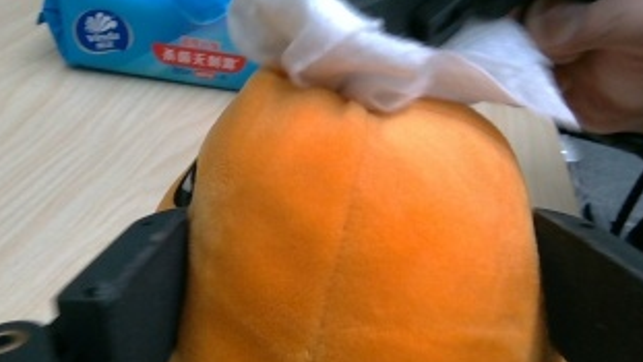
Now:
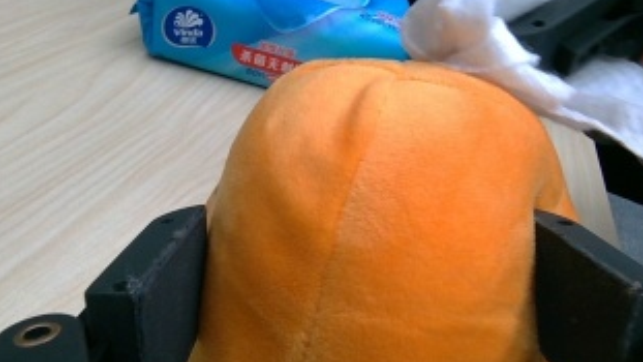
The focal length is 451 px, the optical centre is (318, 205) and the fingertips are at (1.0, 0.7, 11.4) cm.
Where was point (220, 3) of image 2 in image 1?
[130, 2]
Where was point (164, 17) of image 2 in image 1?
[74, 24]
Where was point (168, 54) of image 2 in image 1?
[87, 63]
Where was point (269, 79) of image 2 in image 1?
[199, 76]
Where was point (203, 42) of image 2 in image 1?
[121, 45]
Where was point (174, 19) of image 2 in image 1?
[85, 25]
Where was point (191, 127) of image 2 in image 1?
[117, 138]
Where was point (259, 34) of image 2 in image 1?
[178, 29]
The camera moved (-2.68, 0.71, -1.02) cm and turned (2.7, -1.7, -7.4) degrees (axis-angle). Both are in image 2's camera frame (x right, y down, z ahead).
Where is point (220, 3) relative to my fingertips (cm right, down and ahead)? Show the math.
Match in image 1: (130, 2)
Lens distortion: small
With the camera's turn undone = (130, 2) rotated by (-2.7, 1.7, 7.4) degrees = (175, 8)
Shift in x = 175 − 220 = -45 px
Pixels from centre = 175 − 318 = -143 px
Depth = (focal length × move right − pixels from centre × move ahead) ÷ shift = (451 × (-2.68) − (-143) × (-1.02)) ÷ (-45) = (-1208.68 − 145.86) ÷ (-45) = -1354.54 ÷ (-45) = 30.1 cm
Right of the camera ≈ -6.6 cm
Down from the camera ≈ -13.7 cm
Offset = (right, down, depth) − fingertips = (-6.6, -13.7, 30.1) − (1.0, 0.7, 11.4) = (-7.6, -14.4, 18.7) cm
Between the fingers? no
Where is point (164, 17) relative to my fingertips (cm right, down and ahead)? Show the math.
Match in image 1: (74, 24)
Lens distortion: small
With the camera's turn undone = (74, 24) rotated by (-2.7, 1.7, 7.4) degrees = (118, 23)
Shift in x = 118 − 164 = -46 px
Pixels from centre = 118 − 318 = -200 px
Depth = (focal length × move right − pixels from centre × move ahead) ÷ shift = (451 × (-2.68) − (-200) × (-1.02)) ÷ (-46) = (-1208.68 − 204) ÷ (-46) = -1412.68 ÷ (-46) = 30.7 cm
Right of the camera ≈ -10.6 cm
Down from the camera ≈ -12.9 cm
Offset = (right, down, depth) − fingertips = (-10.6, -12.9, 30.7) − (1.0, 0.7, 11.4) = (-11.6, -13.6, 19.3) cm
Between the fingers? no
